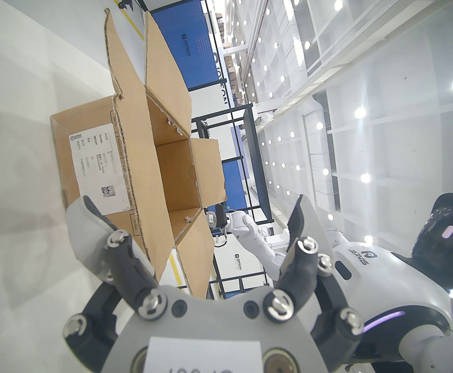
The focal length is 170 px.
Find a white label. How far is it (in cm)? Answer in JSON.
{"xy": [96, 161], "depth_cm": 24.2}
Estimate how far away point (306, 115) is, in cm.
521.2
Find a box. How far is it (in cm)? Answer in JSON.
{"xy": [110, 158], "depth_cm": 24.1}
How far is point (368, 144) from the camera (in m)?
3.857
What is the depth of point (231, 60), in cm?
581.6
